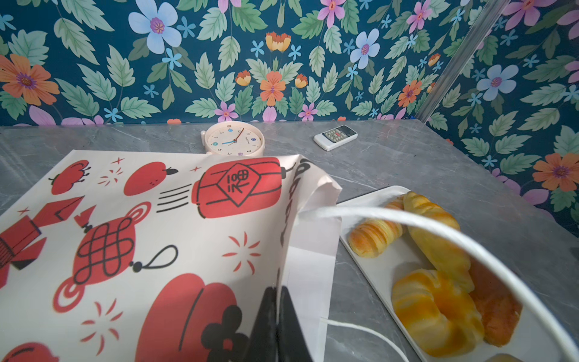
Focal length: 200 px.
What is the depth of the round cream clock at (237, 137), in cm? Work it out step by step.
Actual span: about 12.7 cm
Opposite edges: (201, 136), (264, 139)
Apparent span = sqrt((264 - 201)^2 + (139 - 136)^2) = 63 px
Distance from the camera = focal length * actual span / apparent span = 200 * 12.7 / 63 = 40.3 cm
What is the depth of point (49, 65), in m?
0.379
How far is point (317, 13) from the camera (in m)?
0.459
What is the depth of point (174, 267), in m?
0.126
